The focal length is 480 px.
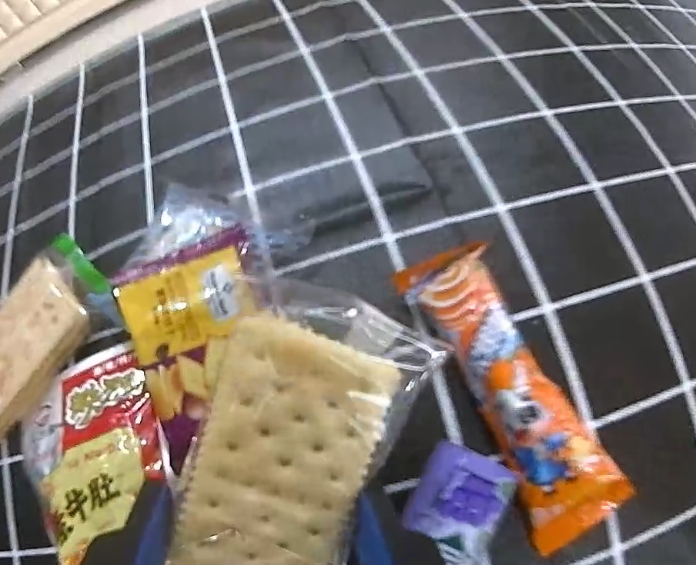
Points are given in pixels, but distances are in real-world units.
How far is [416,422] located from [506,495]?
1.64 inches

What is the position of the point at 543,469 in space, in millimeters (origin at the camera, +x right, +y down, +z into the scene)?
(62, 53, 127)

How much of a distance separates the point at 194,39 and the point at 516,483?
0.993 ft

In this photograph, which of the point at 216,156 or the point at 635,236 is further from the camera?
the point at 216,156

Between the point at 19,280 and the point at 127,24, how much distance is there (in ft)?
3.964

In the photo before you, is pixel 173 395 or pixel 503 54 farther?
pixel 503 54

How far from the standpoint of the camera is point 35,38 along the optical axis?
1.064m

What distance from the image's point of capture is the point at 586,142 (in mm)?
196

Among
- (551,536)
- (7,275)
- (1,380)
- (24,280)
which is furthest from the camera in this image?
(7,275)

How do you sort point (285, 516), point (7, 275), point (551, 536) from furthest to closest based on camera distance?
point (7, 275), point (551, 536), point (285, 516)

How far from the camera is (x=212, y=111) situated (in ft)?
0.768

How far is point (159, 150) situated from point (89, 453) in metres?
0.157

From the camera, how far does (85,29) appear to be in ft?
3.688

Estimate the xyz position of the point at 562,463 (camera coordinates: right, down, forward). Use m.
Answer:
(0.067, 0.051, 0.125)

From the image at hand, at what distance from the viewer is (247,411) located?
0.318ft

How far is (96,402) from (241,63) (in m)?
0.201

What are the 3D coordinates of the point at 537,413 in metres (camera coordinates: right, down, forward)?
(0.059, 0.037, 0.131)

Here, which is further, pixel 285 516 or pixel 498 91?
pixel 498 91

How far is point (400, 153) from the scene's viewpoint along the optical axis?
0.203 metres

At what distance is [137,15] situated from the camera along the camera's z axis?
1.085 m

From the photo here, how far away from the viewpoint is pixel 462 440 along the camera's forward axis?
0.149m

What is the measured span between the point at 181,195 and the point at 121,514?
143 mm

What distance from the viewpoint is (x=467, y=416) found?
0.500 ft
